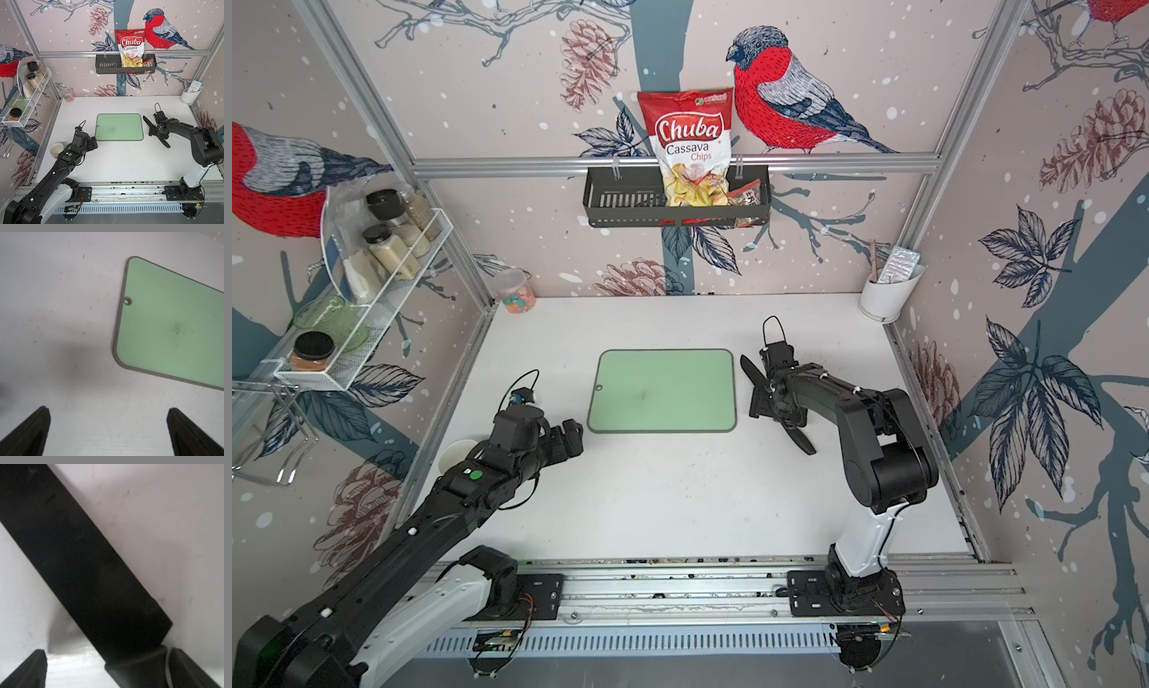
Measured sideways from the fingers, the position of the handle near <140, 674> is 2 cm right.
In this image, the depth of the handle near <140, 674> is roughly 9 cm.
